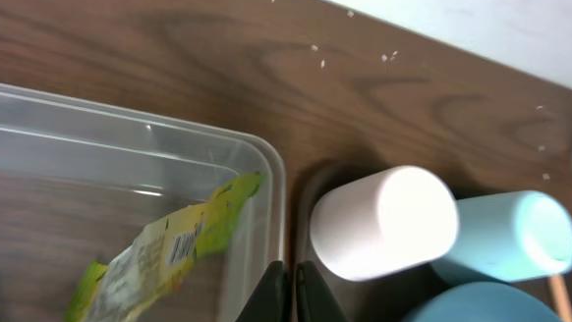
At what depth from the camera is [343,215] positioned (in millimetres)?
216

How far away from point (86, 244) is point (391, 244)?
18.6 cm

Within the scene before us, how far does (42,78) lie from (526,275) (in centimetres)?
37.3

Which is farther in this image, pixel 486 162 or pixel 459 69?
pixel 459 69

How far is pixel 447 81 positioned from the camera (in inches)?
14.91

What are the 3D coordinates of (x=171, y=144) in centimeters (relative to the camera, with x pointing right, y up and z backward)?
(-5.6, 0.8, -15.7)

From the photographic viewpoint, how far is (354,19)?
1.197 feet

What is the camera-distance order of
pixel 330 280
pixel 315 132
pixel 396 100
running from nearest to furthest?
pixel 330 280 → pixel 315 132 → pixel 396 100

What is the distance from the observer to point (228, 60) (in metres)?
0.290

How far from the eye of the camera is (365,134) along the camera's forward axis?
0.309 metres

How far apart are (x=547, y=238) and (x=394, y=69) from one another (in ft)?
0.720

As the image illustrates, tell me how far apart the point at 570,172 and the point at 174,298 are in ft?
1.567

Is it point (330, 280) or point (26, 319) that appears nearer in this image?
point (26, 319)

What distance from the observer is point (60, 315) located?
0.603ft

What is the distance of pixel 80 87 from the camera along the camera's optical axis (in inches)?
9.42

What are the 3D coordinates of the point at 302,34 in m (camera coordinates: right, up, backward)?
(0.017, 0.130, -0.331)

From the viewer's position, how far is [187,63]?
27.6cm
